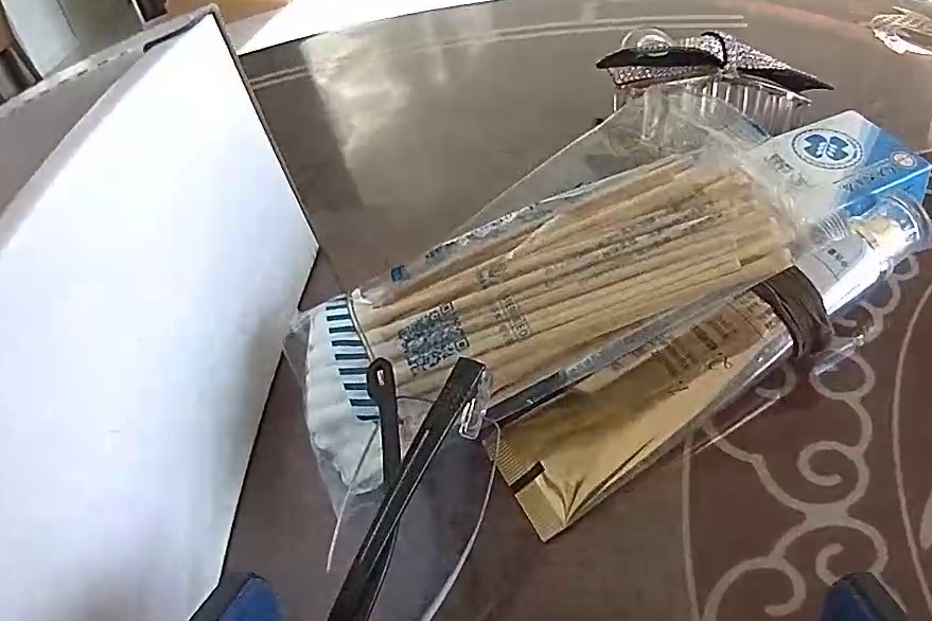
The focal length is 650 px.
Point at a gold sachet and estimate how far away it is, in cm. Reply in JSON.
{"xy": [615, 429], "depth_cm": 15.6}
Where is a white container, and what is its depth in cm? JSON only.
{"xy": [64, 335], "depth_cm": 10.2}
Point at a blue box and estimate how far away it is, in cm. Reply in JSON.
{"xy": [854, 165], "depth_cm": 16.4}
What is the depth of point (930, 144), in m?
0.22
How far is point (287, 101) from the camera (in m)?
0.32
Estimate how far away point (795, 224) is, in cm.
13.4
